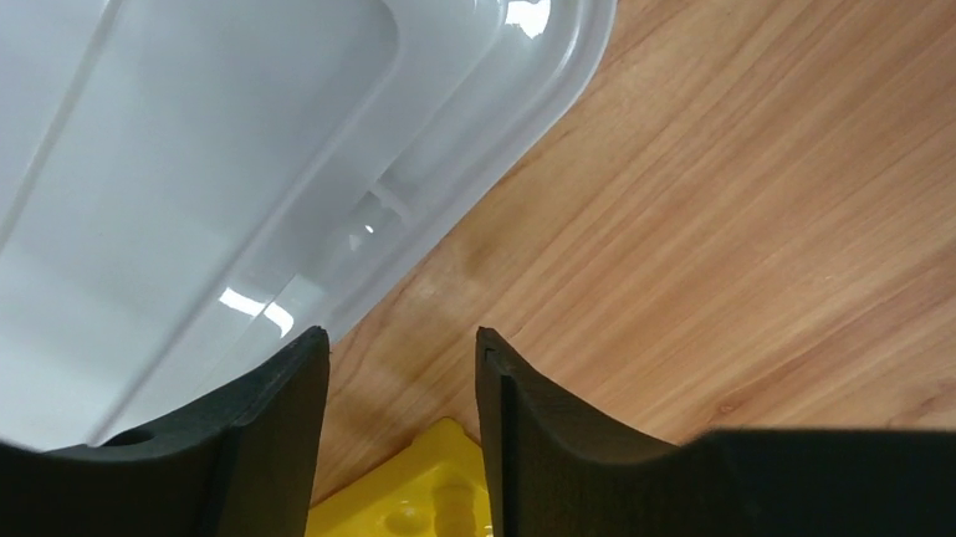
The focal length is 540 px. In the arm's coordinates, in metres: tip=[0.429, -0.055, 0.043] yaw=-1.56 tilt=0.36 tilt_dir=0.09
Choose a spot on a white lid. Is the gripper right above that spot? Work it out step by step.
White lid: at (203, 147)
Spot straight below the gripper: (407, 304)
Error right in the image ≈ -0.051 m
Error up in the image ≈ 0.051 m
Image right, in the arm's axes = (cos(yaw), sin(yaw)) = (cos(-1.56), sin(-1.56)) = (0.011, -1.000)
Image up, in the arm's axes = (-sin(yaw), cos(yaw)) = (1.000, 0.011)
Move = error right × image right + error up × image up = -0.051 × (0.011, -1.000) + 0.051 × (1.000, 0.011) = (0.050, 0.052) m
New position = tip + move = (0.429, -0.055) + (0.050, 0.052) = (0.479, -0.003) m
Length of the move = √(0.050² + 0.052²) = 0.072 m
Lined up (within 0.02 m)? 0.072 ≥ 0.02, so no
